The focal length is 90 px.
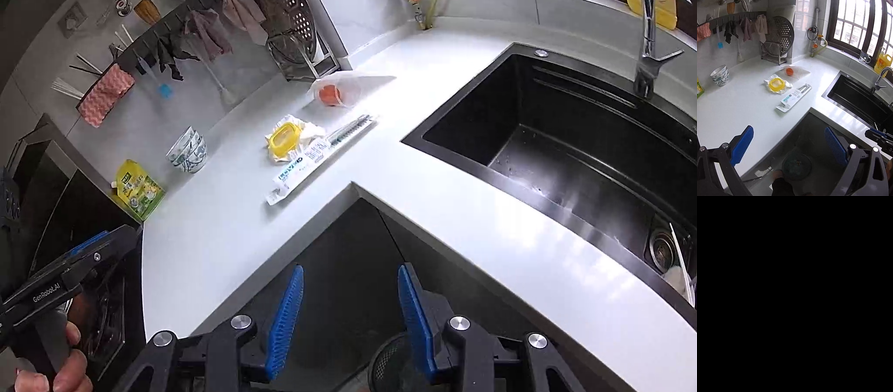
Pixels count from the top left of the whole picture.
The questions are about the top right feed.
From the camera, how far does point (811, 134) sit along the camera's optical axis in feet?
1.86

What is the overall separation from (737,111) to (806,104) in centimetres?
30.4

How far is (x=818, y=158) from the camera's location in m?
0.78

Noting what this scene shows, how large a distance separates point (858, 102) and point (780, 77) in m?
0.68

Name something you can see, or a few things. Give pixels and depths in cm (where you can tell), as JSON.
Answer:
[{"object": "white counter", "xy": [744, 108], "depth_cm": 35.1}, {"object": "dish rack", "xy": [779, 40], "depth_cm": 54.0}, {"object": "yellow square lid", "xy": [776, 85], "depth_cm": 45.3}, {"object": "long white toothbrush package", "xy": [794, 96], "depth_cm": 40.2}, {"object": "round dark mesh bin", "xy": [797, 167]}]

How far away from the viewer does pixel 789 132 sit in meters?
0.32

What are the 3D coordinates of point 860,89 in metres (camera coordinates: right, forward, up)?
(0.541, 0.616, 0.076)

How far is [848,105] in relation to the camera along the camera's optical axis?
0.72 m

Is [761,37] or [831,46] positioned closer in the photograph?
[761,37]

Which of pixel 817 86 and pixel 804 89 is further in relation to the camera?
pixel 817 86

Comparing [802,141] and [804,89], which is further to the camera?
[802,141]

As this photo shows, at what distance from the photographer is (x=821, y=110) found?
0.39 meters

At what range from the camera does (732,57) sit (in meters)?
0.51

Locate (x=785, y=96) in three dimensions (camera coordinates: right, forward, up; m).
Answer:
(-0.044, 0.427, 0.007)

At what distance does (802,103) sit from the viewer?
40.9 centimetres

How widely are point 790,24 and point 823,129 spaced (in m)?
0.63

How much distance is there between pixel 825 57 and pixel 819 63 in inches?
4.46

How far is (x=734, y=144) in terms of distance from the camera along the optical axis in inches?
2.53
